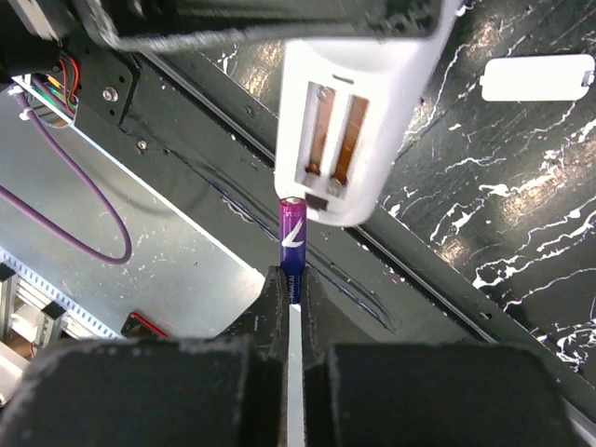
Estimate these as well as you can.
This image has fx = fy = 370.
The image puts the purple battery at a depth of 5.0 inches.
